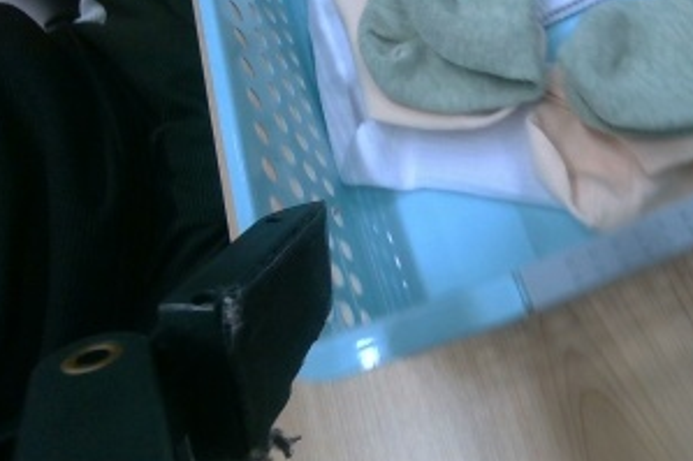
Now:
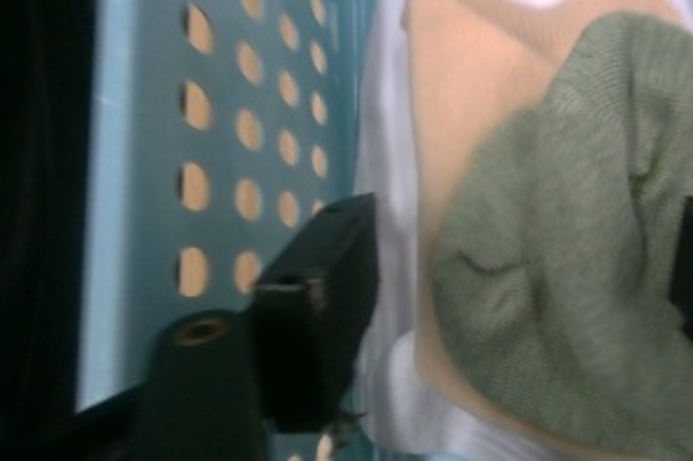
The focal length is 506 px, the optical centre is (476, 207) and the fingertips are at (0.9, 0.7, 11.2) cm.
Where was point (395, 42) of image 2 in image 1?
out of view
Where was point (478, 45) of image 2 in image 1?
out of view
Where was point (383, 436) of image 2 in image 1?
[361, 178]
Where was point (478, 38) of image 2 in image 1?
out of view
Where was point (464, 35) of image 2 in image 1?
out of view
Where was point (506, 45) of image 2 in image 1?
out of view
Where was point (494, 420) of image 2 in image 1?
[416, 121]
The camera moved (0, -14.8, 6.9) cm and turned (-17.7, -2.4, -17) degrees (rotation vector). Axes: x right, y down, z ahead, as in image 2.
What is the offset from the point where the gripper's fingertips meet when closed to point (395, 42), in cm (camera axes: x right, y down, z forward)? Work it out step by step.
Same point in image 1: out of view, so can't triangulate
Depth by eye ≈ 13.9 cm
Right of the camera = (x − centre x) × depth ÷ focal length = (395 − 476) × 13.9 ÷ 506 = -2.2 cm
Down from the camera = (y − centre y) × depth ÷ focal length = (42 − 207) × 13.9 ÷ 506 = -4.5 cm
Offset = (right, down, depth) − fingertips = (-2.2, -4.5, 13.9) − (0.9, 0.7, 11.2) = (-3.1, -5.2, 2.7) cm
Between the fingers? no
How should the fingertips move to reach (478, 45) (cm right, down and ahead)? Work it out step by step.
Same point in image 1: out of view, so can't triangulate
Depth by eye ≈ 11.8 cm
Right of the camera = (x − centre x) × depth ÷ focal length = (478 − 476) × 11.8 ÷ 506 = 0.0 cm
Down from the camera = (y − centre y) × depth ÷ focal length = (45 − 207) × 11.8 ÷ 506 = -3.8 cm
Offset = (right, down, depth) − fingertips = (0.0, -3.8, 11.8) − (0.9, 0.7, 11.2) = (-0.9, -4.5, 0.6) cm
Between the fingers? no
